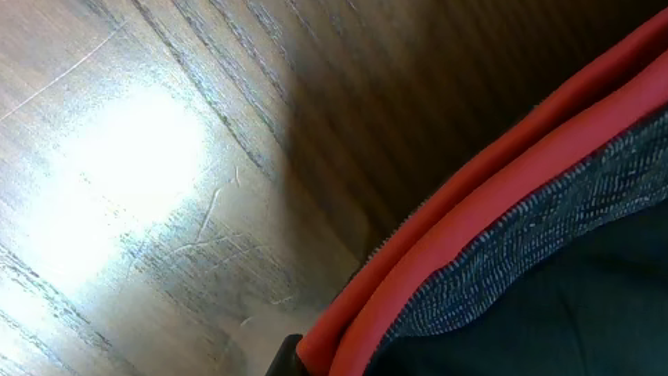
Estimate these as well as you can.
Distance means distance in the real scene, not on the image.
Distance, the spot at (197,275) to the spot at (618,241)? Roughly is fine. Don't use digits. thirteen centimetres
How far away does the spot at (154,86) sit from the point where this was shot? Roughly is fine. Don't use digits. eleven centimetres
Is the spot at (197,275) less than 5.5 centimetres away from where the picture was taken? no
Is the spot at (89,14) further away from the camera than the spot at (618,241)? no
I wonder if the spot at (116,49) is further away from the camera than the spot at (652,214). no
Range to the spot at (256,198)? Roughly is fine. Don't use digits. thirteen centimetres
